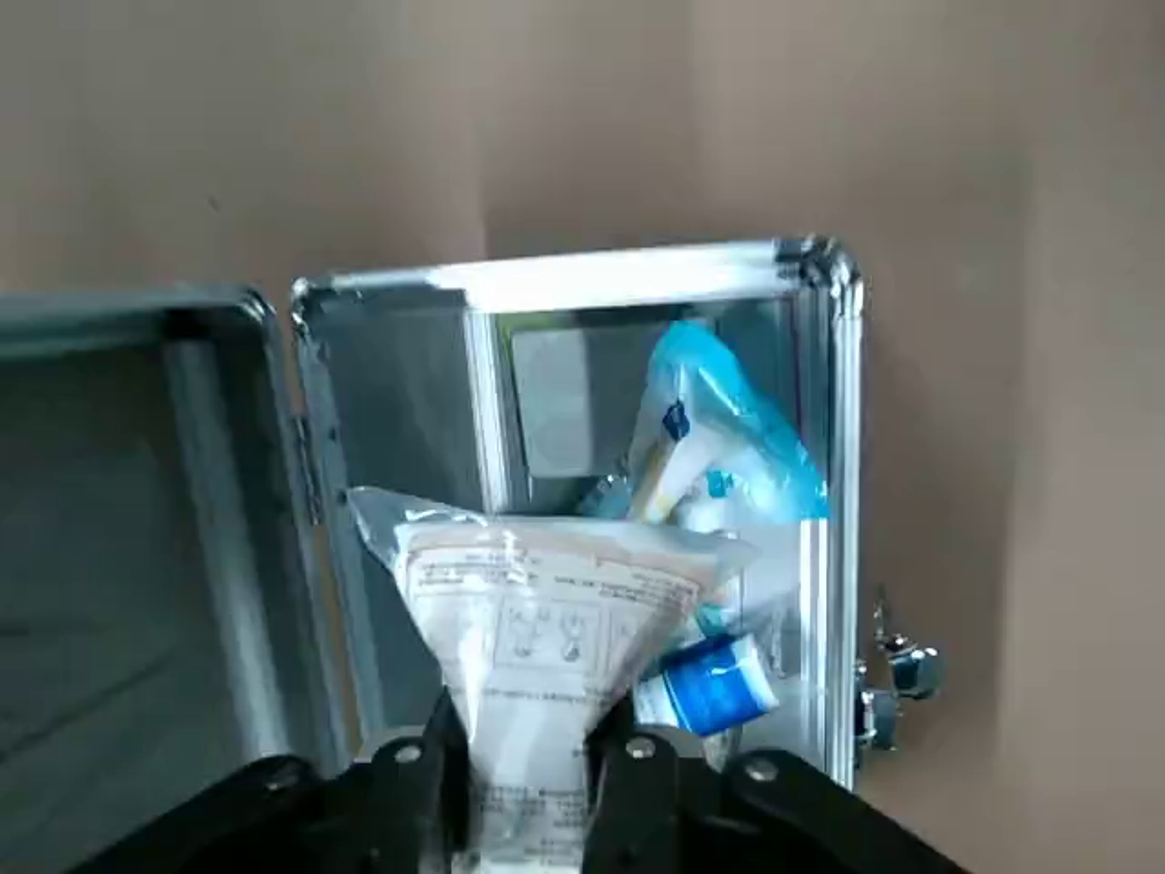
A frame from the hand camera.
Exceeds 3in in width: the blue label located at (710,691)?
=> no
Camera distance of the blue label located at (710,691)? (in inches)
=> 11.4
